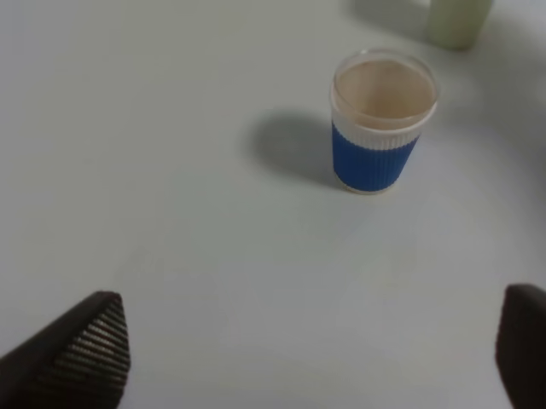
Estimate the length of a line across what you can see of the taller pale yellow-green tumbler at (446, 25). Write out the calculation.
Actual size ~ 3.3 cm
Opposite edges: (426, 25), (483, 25)
Size in the image = 483 - 426 = 57 px
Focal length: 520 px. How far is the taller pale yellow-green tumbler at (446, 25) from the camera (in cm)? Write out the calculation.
Distance = focal length * actual size / size in the image = 520 * 3.3 / 57 = 30.1 cm
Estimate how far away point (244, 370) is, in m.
0.219
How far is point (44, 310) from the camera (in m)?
0.234
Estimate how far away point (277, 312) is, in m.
0.232
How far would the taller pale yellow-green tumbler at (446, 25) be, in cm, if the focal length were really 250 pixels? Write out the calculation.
Distance = focal length * actual size / size in the image = 250 * 3.3 / 57 = 14.5 cm
